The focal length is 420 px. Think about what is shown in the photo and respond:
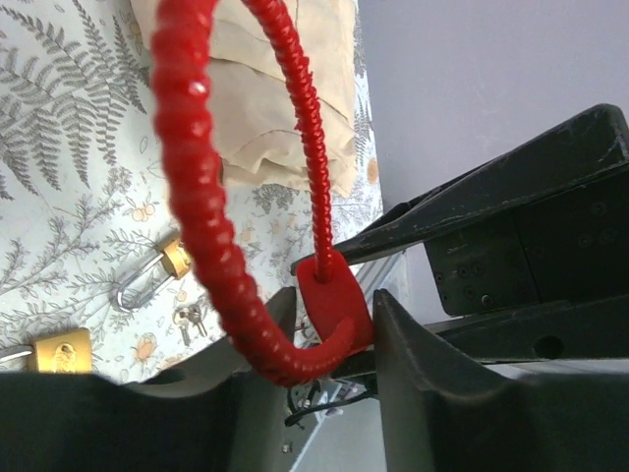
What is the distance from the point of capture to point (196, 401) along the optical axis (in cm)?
4.8

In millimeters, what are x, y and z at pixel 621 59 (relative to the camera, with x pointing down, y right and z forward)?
(-220, 383, 501)

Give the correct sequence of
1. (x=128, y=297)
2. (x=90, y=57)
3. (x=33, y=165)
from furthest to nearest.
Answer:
(x=128, y=297)
(x=90, y=57)
(x=33, y=165)

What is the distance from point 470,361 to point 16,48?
0.273m

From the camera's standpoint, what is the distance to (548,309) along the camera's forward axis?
0.140 metres

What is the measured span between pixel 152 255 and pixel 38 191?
0.293ft

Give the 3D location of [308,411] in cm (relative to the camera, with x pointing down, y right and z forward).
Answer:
(21.0, -0.7, 50.4)

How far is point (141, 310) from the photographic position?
1.034 feet

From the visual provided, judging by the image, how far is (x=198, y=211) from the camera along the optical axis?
6.6 centimetres

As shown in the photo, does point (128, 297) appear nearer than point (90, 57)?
No

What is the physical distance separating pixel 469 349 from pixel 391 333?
0.062 meters

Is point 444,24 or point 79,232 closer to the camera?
point 79,232

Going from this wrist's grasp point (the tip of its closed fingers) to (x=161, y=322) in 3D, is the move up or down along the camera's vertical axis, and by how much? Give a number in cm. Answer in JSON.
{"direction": "down", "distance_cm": 4.6}

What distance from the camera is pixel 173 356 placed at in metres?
0.346

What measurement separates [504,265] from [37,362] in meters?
0.254

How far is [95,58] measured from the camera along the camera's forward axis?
27.1 centimetres

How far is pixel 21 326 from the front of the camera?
24.8 cm

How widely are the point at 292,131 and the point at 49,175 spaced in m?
0.160

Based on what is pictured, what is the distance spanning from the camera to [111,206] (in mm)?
289

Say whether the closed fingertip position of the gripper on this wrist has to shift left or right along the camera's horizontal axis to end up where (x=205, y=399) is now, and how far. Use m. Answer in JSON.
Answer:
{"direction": "left", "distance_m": 0.020}

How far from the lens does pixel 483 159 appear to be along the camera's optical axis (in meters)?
0.649

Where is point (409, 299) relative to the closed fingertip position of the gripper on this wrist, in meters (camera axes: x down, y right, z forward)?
(0.110, 0.189, 0.708)

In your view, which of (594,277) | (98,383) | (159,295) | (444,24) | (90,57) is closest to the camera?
(98,383)

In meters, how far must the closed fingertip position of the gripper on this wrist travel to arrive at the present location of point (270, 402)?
0.058

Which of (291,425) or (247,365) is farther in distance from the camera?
(291,425)

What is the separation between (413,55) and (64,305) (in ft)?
1.825

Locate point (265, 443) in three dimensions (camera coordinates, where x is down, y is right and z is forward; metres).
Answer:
(0.045, -0.010, 0.091)
